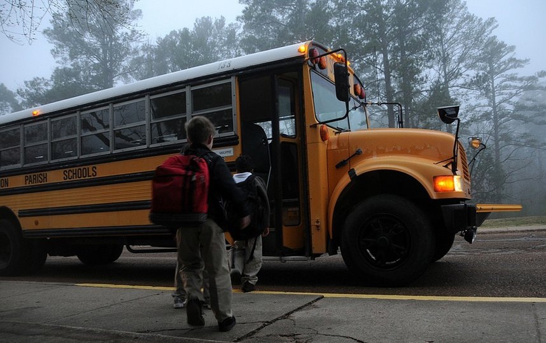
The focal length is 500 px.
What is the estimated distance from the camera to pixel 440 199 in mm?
4863

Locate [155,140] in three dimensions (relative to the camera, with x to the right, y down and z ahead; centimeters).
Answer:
(-154, -41, 653)

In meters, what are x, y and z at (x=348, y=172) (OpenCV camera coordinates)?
(0.81, 0.01, 5.33)

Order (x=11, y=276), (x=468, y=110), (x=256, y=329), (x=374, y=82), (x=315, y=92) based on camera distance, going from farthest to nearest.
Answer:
(x=468, y=110) > (x=374, y=82) > (x=11, y=276) > (x=315, y=92) > (x=256, y=329)

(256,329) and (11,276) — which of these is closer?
(256,329)

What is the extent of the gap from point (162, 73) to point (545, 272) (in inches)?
1334

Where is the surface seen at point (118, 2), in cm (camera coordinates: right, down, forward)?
(-242, -264, 776)

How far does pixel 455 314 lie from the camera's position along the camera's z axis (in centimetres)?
369

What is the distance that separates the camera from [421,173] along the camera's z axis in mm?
4941

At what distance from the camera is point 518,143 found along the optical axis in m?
33.5

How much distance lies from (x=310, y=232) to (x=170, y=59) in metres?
31.5

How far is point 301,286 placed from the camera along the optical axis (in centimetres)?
573

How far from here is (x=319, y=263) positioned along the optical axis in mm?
7805

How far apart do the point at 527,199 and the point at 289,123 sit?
129ft

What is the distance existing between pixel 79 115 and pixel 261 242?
3.60 metres

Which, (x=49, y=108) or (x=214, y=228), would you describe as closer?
(x=214, y=228)

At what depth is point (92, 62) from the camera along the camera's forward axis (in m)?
32.7

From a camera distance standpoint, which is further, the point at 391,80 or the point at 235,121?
the point at 391,80

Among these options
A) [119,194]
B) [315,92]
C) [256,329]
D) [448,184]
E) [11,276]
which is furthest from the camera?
[11,276]

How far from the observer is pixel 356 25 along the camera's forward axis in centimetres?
2294

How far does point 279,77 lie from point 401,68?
58.3ft

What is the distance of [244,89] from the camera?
6.01 m

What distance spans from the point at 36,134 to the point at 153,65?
102 feet
